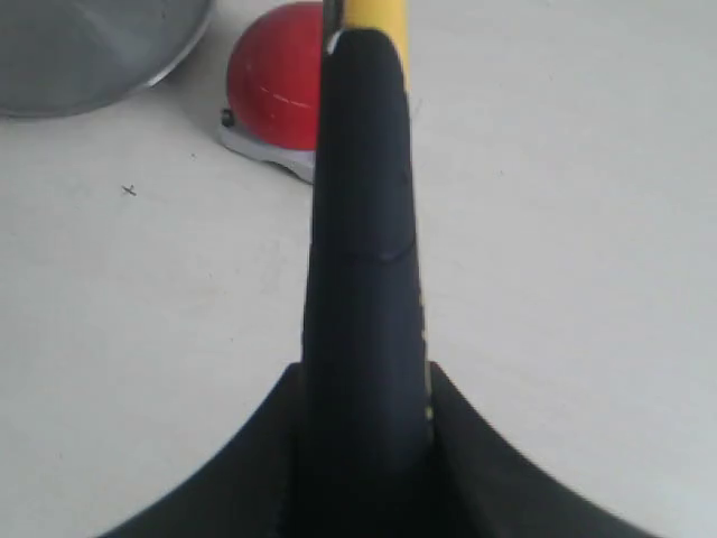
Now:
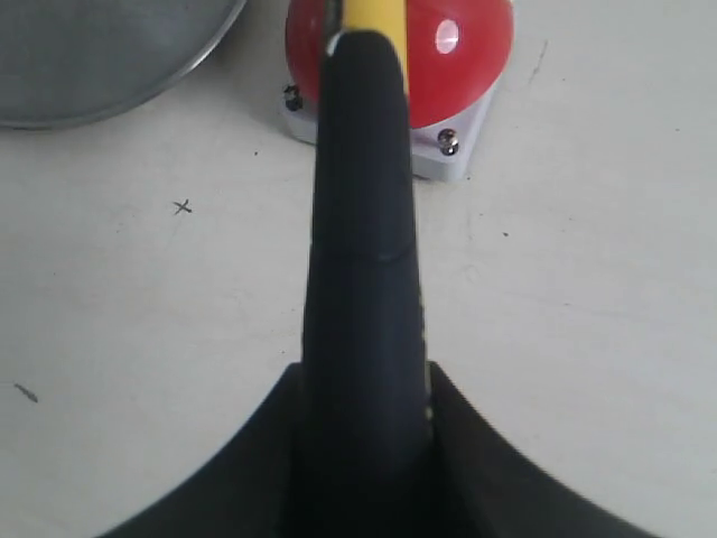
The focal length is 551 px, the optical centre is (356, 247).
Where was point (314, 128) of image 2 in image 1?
[242, 142]
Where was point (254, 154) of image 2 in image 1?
[192, 156]
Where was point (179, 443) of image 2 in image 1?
[110, 373]
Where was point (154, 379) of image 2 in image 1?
[93, 323]
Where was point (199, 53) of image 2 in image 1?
[157, 73]
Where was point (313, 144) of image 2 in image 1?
[241, 153]
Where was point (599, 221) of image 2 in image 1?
[442, 233]
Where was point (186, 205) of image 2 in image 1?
[132, 190]
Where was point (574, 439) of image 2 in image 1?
hidden
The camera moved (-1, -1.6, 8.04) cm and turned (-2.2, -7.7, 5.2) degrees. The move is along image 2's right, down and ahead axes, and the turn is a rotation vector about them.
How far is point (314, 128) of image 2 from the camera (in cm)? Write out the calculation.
In image 1: (242, 142)
Lens distortion: small
With the camera's turn undone = (242, 142) rotated by (2.2, 7.7, -5.2) degrees = (307, 130)
Parallax in x = 307 - 314 = -7 px, too small to triangulate
Estimated depth ~ 23.9 cm
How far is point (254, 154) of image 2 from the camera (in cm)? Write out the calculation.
In image 1: (192, 156)
Lens distortion: small
With the camera's turn undone = (192, 156) rotated by (2.2, 7.7, -5.2) degrees = (261, 149)
Parallax in x = 261 - 254 = 7 px, too small to triangulate
Estimated depth ~ 25.8 cm
